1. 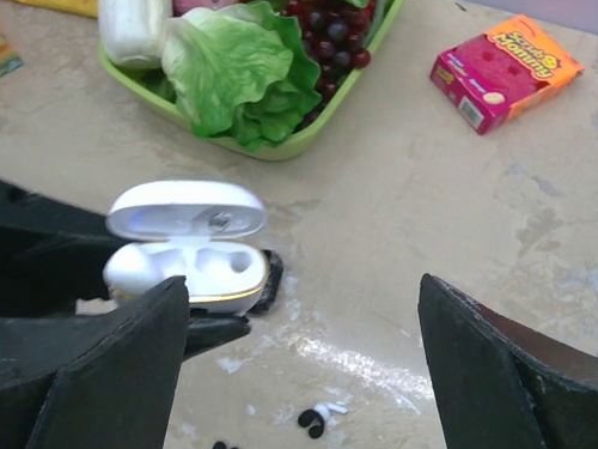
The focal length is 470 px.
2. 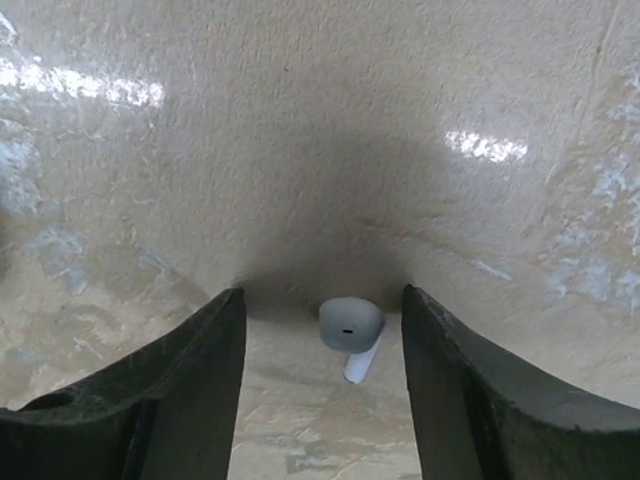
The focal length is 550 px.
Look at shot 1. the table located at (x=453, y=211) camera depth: 52.3 centimeters
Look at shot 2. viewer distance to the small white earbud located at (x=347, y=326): 14.9 centimeters
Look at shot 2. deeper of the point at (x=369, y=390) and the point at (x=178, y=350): The point at (x=369, y=390)
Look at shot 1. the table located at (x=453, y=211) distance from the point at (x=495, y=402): 45.8 centimeters
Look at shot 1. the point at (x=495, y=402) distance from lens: 8.8 centimeters
